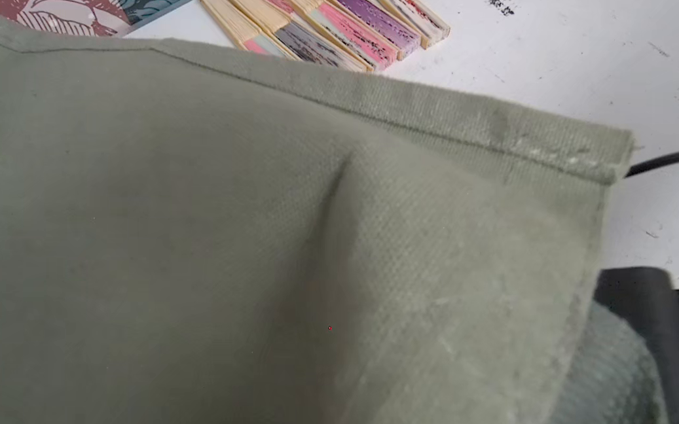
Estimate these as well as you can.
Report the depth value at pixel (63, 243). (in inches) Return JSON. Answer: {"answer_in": 5.3}
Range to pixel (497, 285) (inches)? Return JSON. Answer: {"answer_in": 3.0}
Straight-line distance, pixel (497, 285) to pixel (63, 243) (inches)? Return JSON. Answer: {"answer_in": 5.0}
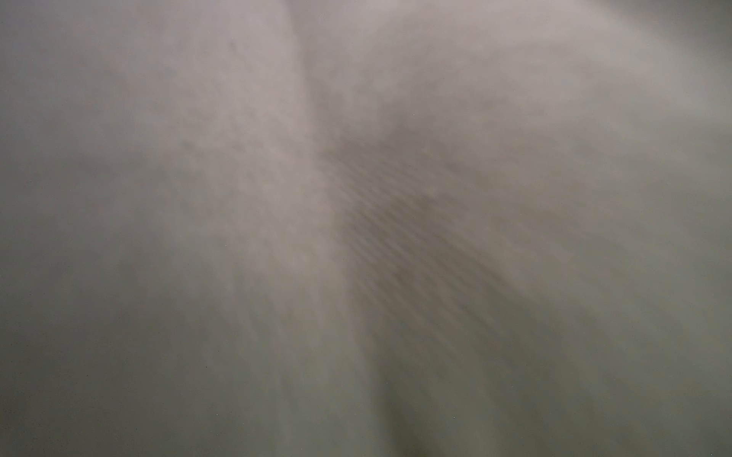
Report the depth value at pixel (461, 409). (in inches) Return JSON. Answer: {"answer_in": 2.0}
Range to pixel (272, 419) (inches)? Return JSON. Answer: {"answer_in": 2.0}
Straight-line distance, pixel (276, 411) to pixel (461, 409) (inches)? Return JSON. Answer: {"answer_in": 1.4}
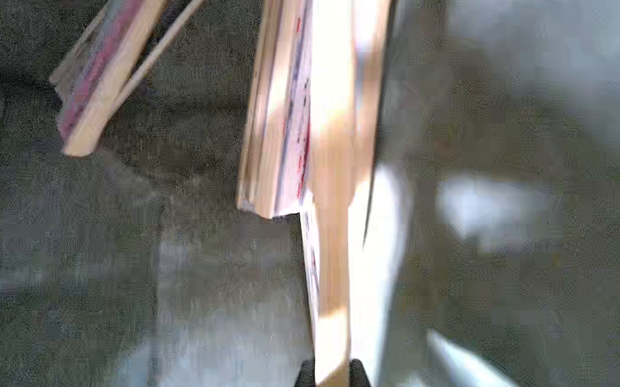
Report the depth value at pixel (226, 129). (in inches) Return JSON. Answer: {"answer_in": 8.8}
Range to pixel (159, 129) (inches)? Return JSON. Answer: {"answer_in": 8.3}
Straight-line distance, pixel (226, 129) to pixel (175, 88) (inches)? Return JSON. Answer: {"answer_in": 1.5}
